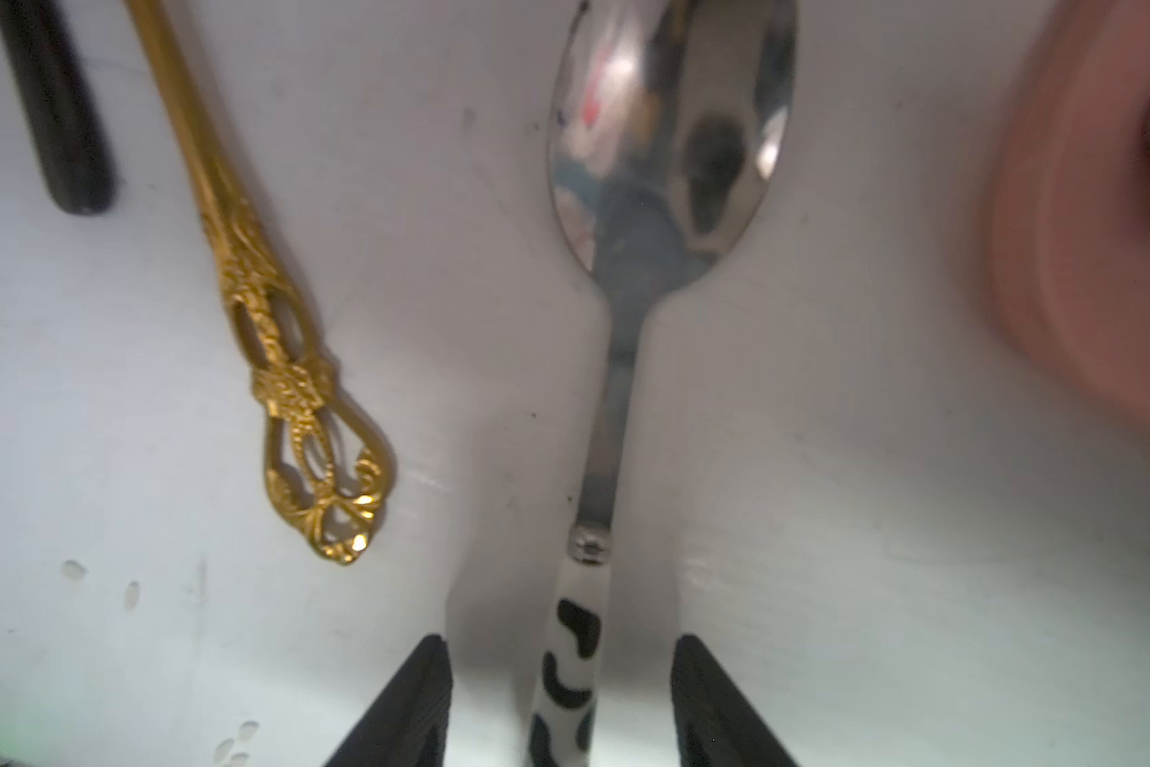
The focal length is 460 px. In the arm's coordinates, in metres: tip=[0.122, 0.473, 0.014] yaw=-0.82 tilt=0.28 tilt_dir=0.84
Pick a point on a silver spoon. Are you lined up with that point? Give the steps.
Silver spoon: pixel (672, 96)
Going straight down, the gripper lands at: (560, 660)
Offset right in the picture ≈ 0.018 m
Offset up in the picture ≈ 0.100 m
Picture right, in the arm's axes = (cos(yaw), sin(yaw)) = (cos(-0.82), sin(-0.82)) = (0.682, -0.731)
Picture up, in the arm's axes = (-sin(yaw), cos(yaw)) = (0.731, 0.682)
Move = offset right × picture right + offset up × picture up = 0.018 × (0.682, -0.731) + 0.100 × (0.731, 0.682) = (0.085, 0.055) m
Goal = tip + move = (0.122, 0.473) + (0.085, 0.055) = (0.207, 0.528) m
Distance to move = √(0.085² + 0.055²) = 0.101 m
Lined up (within 0.02 m)? 0.101 ≥ 0.02, so no
